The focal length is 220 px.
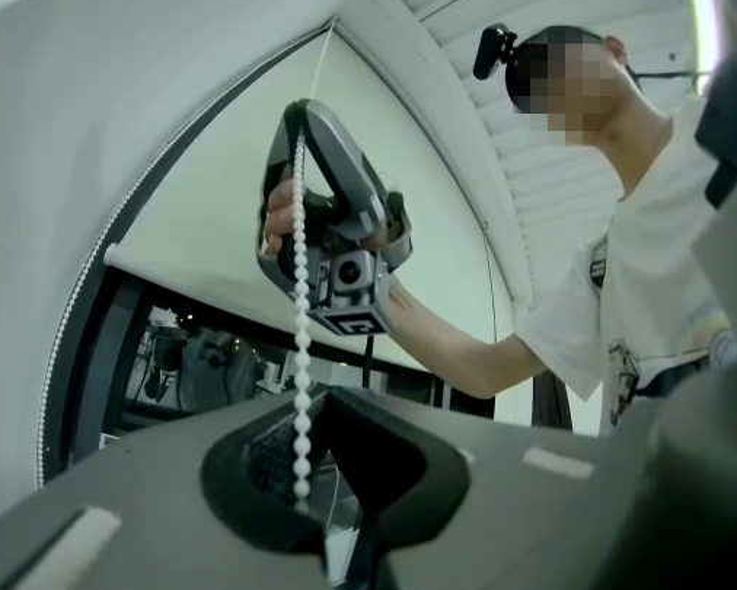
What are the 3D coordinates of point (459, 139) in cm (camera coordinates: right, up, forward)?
(54.0, 85.4, 105.3)

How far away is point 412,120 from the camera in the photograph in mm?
911

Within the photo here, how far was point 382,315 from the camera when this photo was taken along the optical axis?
0.555 feet

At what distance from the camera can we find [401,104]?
2.785ft

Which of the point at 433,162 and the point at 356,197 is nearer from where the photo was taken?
the point at 356,197

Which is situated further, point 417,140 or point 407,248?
point 417,140

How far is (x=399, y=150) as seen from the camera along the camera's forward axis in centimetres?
67.3

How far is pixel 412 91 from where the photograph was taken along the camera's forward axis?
0.799 m

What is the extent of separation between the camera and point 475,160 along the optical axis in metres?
1.188

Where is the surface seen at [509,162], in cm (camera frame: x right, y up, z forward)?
(104.9, 92.6, 134.6)

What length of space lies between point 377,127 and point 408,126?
360 mm

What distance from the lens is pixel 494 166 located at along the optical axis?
1.295 meters

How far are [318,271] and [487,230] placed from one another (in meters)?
1.841

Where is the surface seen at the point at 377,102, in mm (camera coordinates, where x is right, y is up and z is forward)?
(62, 688, 638)

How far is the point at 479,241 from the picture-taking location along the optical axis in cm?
147.2

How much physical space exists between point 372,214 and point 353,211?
0.049 ft

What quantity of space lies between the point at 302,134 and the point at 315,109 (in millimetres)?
17

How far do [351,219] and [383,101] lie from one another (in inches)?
34.11

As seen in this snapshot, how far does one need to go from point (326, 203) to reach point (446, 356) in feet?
0.778

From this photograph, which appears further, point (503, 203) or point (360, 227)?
point (503, 203)

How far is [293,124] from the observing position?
0.105 metres

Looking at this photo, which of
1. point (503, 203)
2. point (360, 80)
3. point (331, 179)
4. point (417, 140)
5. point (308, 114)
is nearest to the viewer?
point (308, 114)

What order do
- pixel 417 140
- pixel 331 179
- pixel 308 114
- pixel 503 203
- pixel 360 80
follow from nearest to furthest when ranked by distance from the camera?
pixel 308 114 < pixel 331 179 < pixel 360 80 < pixel 417 140 < pixel 503 203
